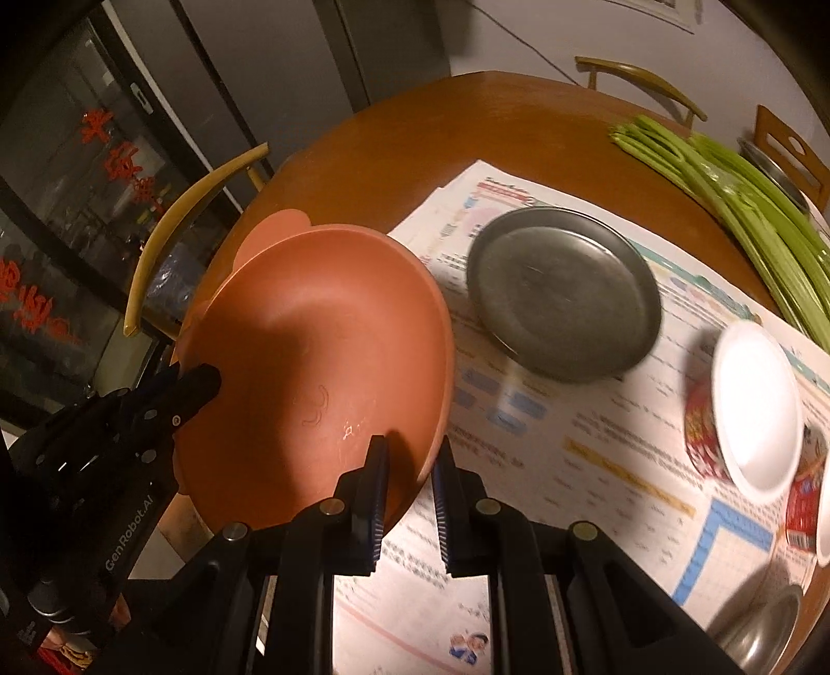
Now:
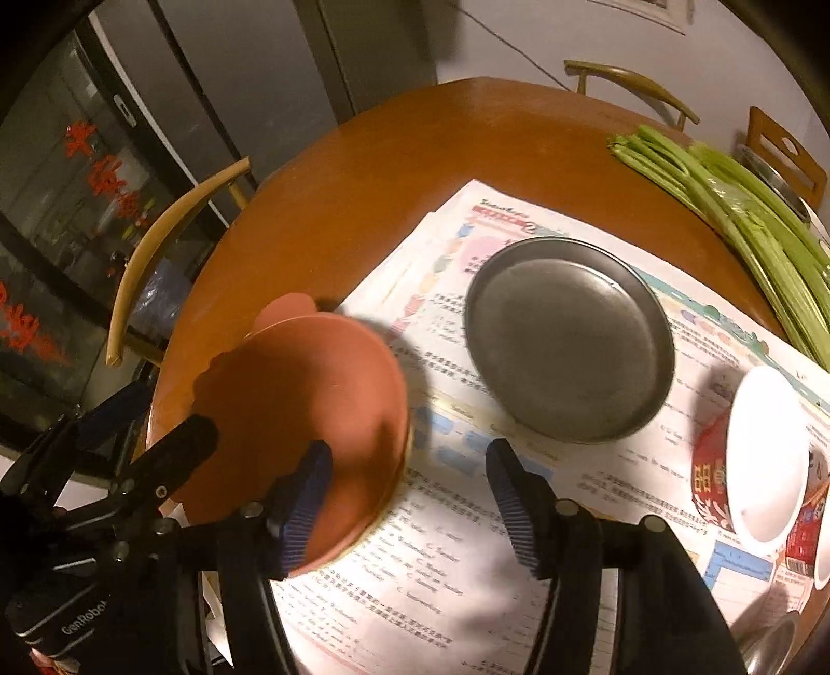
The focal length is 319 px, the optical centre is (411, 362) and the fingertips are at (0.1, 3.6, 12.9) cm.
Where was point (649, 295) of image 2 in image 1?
[639, 261]
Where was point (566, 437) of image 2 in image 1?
[560, 377]
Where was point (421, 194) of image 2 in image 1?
[430, 172]
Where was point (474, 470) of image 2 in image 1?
[473, 404]
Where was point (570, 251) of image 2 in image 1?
[565, 220]
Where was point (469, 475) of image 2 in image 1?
[468, 408]
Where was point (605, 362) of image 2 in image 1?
[597, 316]
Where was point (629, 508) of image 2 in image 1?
[622, 451]
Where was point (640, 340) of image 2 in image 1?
[631, 299]
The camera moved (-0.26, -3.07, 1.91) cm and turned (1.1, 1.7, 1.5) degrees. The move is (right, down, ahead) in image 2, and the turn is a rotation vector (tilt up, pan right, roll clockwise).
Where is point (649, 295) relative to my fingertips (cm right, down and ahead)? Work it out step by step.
In image 1: (639, 261)
Lens distortion: too large to triangulate
Estimated depth ≈ 16.8 cm
Right of the camera ≈ 16.1 cm
Down from the camera ≈ -4.6 cm
From the fingertips = (right, down, depth) - fingertips = (16.1, -4.6, 16.8) - (0.1, 3.6, 12.9) = (16.0, -8.2, 3.9) cm
Between the fingers? no
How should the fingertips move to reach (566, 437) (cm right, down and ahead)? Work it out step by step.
In image 1: (560, 377)
Lens distortion: too large to triangulate
Estimated depth ≈ 15.4 cm
Right of the camera ≈ 8.3 cm
Down from the camera ≈ 4.0 cm
From the fingertips = (right, down, depth) - fingertips = (8.3, 4.0, 15.4) - (0.1, 3.6, 12.9) = (8.2, 0.4, 2.5) cm
Between the fingers? no
